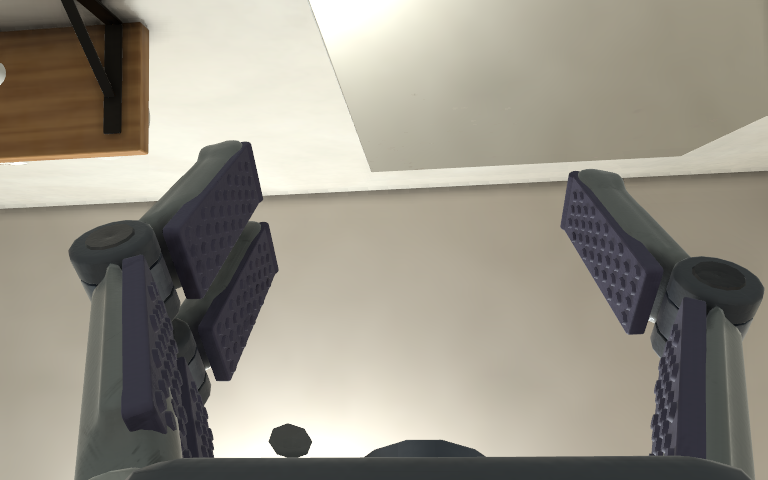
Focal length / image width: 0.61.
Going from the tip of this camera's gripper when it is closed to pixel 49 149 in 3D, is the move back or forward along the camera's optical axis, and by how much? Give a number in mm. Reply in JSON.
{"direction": "forward", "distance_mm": 397}

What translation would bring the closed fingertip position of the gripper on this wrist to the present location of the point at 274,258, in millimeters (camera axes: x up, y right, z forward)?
(-10, -43, 19)

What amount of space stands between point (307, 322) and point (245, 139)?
73.7cm

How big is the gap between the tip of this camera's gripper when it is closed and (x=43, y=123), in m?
0.572

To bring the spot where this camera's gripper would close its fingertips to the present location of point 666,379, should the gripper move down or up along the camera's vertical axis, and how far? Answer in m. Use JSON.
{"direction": "down", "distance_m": 0.028}

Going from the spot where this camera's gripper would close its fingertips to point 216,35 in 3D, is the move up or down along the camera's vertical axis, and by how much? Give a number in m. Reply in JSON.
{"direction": "up", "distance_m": 0.243}

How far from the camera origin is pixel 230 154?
0.407ft

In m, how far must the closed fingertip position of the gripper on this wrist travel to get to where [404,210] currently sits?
1.431

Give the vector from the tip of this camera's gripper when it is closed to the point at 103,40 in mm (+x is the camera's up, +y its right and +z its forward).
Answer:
(221, -325, 405)

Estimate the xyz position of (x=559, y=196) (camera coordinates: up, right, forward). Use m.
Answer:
(0.140, 0.566, 1.534)

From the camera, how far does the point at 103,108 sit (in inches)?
20.88

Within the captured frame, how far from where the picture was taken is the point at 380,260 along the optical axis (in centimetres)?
155.0

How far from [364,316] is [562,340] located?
629mm

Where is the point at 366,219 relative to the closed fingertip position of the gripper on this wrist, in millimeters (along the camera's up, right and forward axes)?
(63, -66, 1432)

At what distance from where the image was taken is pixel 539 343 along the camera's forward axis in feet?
4.914

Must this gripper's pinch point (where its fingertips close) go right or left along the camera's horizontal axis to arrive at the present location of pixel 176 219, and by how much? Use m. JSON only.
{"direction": "left", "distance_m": 0.050}

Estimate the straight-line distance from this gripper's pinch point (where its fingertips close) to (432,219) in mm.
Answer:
1428

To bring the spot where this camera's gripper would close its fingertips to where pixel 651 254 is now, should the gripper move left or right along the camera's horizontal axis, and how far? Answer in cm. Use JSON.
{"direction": "right", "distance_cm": 4.7}

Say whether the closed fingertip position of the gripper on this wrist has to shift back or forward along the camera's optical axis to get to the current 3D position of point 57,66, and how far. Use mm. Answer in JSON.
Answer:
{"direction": "forward", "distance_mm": 405}

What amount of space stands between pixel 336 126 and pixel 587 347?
1.076m
